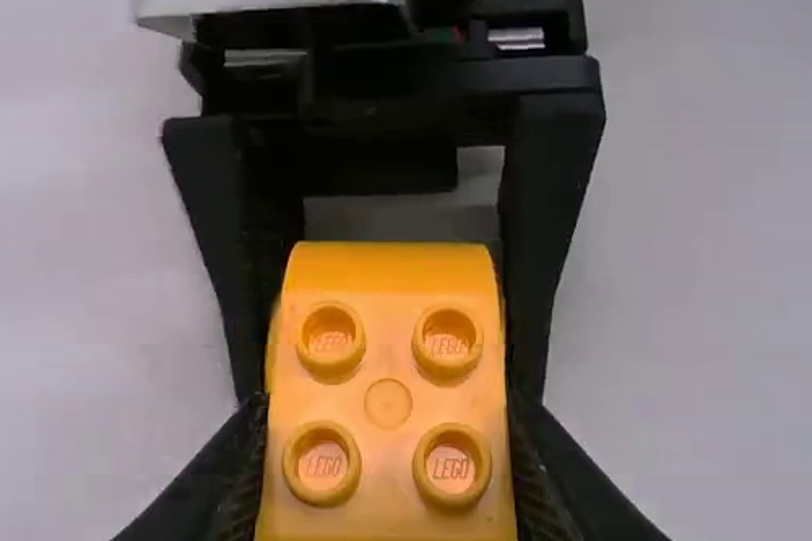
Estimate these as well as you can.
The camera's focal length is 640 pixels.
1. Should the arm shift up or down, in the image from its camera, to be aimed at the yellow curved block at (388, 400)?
up
